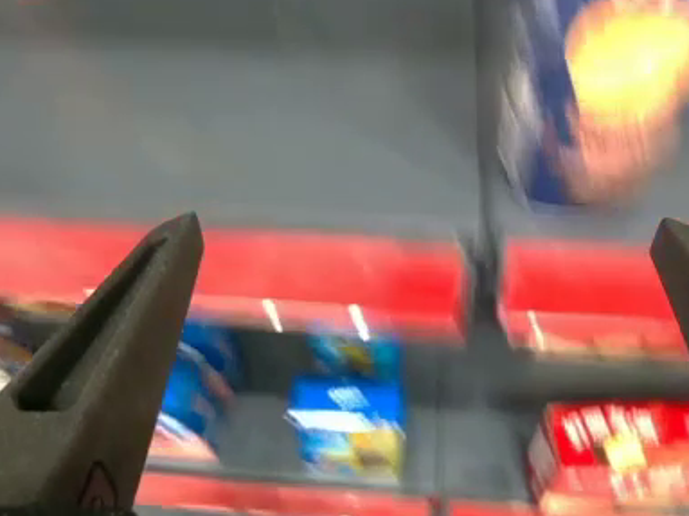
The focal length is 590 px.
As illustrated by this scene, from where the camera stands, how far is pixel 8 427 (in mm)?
76

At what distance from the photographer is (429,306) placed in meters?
0.304

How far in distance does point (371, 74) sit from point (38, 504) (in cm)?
34.0

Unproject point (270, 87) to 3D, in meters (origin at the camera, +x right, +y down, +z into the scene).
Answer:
(-0.045, -0.107, 0.371)

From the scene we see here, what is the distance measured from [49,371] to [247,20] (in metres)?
0.379

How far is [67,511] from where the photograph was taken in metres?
0.065

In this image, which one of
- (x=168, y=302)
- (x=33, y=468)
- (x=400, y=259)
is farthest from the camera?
(x=400, y=259)

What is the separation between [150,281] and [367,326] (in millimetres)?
218

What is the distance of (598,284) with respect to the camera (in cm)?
28.4

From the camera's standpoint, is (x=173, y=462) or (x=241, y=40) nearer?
(x=241, y=40)

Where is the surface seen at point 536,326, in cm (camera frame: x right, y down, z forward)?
(9.9, 3.5, 29.2)

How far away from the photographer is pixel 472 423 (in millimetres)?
747

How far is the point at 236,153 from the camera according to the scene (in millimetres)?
336

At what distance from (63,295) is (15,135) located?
10.7 centimetres

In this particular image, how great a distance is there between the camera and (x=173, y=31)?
16.36 inches

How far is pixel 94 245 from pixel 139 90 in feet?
0.386

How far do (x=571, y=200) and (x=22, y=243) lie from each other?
0.925 ft

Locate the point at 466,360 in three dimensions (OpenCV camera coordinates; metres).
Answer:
(0.170, 0.142, 0.796)

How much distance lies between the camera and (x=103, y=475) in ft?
0.268

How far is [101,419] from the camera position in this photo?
0.082 meters

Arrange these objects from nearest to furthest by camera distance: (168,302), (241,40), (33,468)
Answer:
(33,468)
(168,302)
(241,40)

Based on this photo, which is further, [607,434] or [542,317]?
[607,434]

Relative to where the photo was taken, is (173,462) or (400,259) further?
(173,462)
